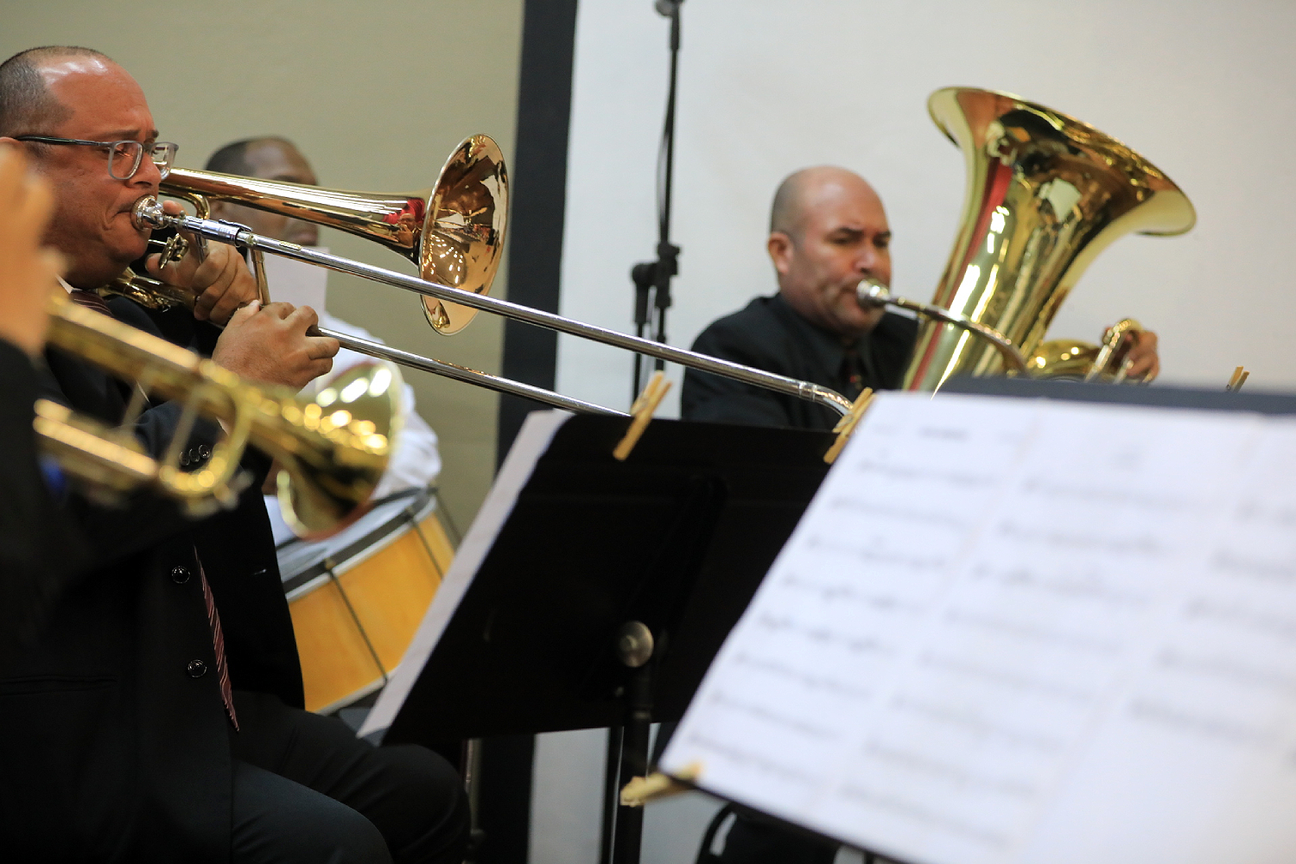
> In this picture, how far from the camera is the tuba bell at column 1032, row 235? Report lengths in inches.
85.9 in.
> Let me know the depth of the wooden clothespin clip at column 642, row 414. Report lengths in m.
1.372 m.
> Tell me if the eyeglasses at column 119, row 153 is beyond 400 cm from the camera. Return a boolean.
False
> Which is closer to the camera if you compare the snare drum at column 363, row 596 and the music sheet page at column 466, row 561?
The music sheet page.
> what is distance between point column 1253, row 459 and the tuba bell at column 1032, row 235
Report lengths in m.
1.078 m.
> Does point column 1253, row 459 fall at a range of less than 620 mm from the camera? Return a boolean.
False
